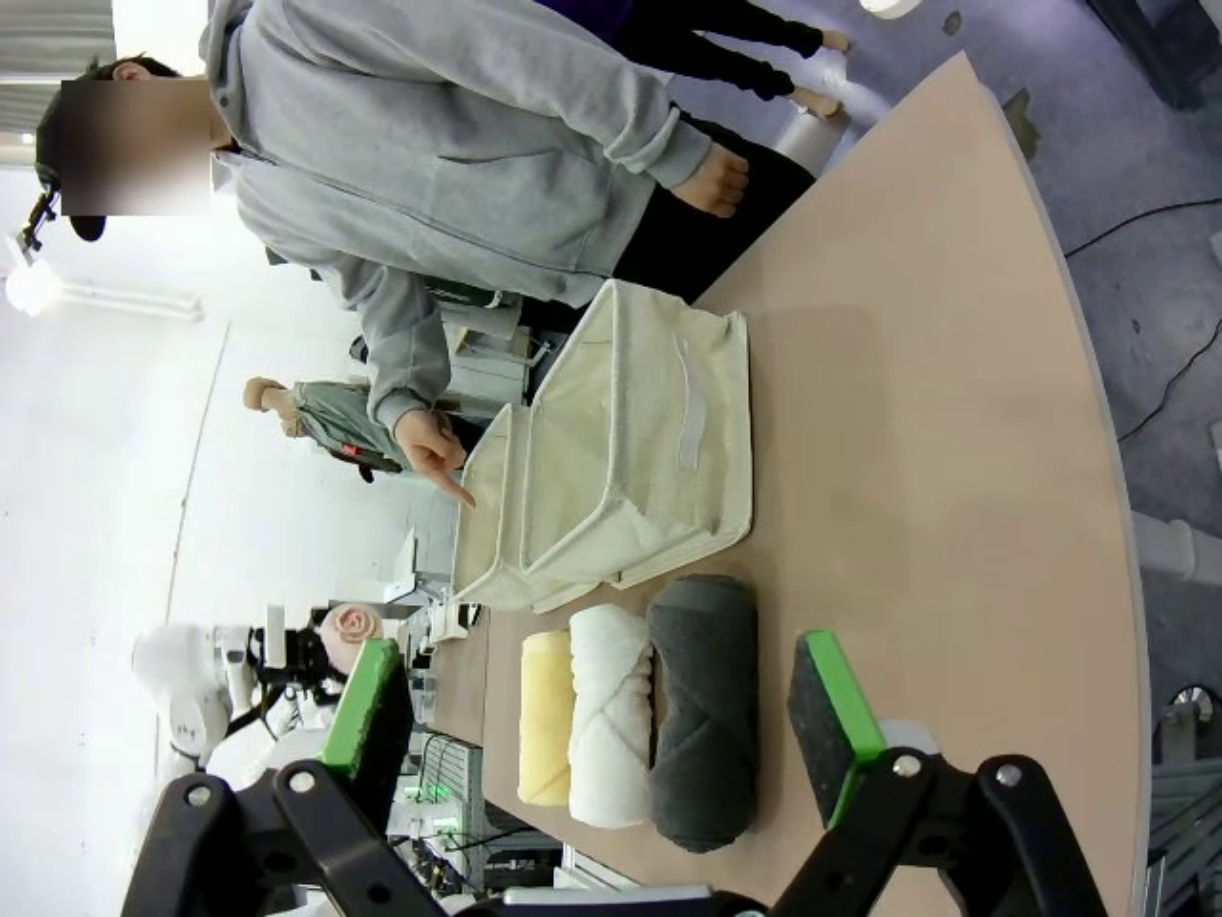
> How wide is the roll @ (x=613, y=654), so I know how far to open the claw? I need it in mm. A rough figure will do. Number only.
75
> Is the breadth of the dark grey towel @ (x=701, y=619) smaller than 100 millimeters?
yes
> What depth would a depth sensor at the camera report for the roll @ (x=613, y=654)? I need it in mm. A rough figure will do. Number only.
639
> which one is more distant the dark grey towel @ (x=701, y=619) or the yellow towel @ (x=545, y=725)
yellow towel
